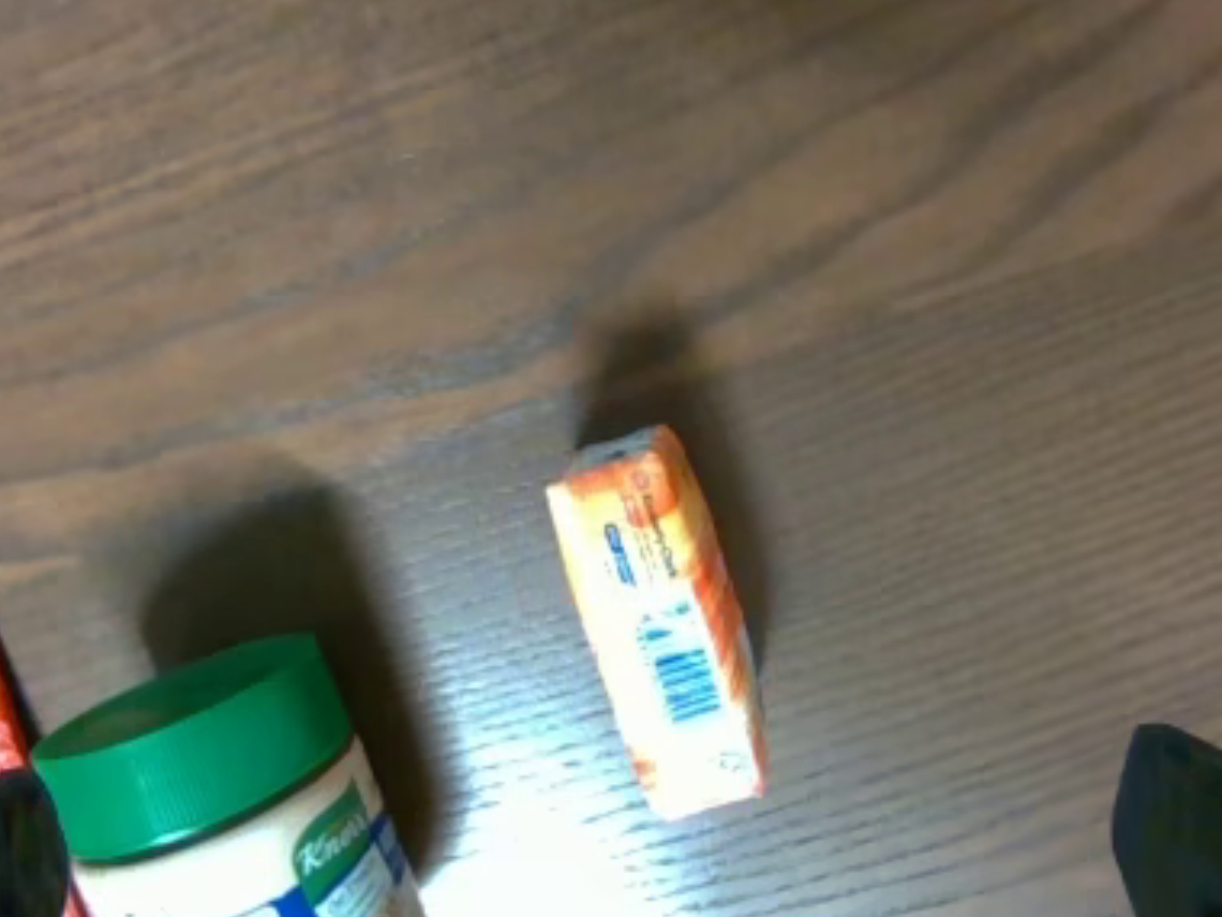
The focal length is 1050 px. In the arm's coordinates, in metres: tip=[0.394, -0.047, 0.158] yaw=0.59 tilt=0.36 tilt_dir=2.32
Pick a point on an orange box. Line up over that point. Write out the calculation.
Orange box: at (647, 574)
Spot straight below the gripper: (599, 592)
Gap right in the image ≈ 0.009 m
Gap up in the image ≈ 0.003 m
Image right, in the arm's axes = (cos(yaw), sin(yaw)) = (cos(0.59), sin(0.59)) = (0.831, 0.556)
Image up, in the arm's axes = (-sin(yaw), cos(yaw)) = (-0.556, 0.831)
Move = gap right * image right + gap up * image up = 0.009 * (0.831, 0.556) + 0.003 * (-0.556, 0.831) = (0.006, 0.007) m
Target = tip + move = (0.394, -0.047) + (0.006, 0.007) = (0.400, -0.040) m
Distance to move = sqrt(0.006^2 + 0.007^2) = 0.009 m
Lined up before moving (within 0.02 m)? 0.009 < 0.02, so yes
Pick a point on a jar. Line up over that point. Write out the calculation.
Jar: at (239, 867)
Spot straight below the gripper: (599, 592)
Gap right in the image ≈ -0.072 m
Gap up in the image ≈ -0.055 m
Image right, in the arm's axes = (cos(yaw), sin(yaw)) = (cos(0.59), sin(0.59)) = (0.831, 0.556)
Image up, in the arm's axes = (-sin(yaw), cos(yaw)) = (-0.556, 0.831)
Move = gap right * image right + gap up * image up = -0.072 * (0.831, 0.556) + (-0.055) * (-0.556, 0.831) = (-0.029, -0.086) m
Target = tip + move = (0.394, -0.047) + (-0.029, -0.086) = (0.365, -0.133) m
Distance to move = sqrt((-0.029)^2 + (-0.086)^2) = 0.091 m
Lined up before moving (within 0.02 m)? 0.091 >= 0.02, so no
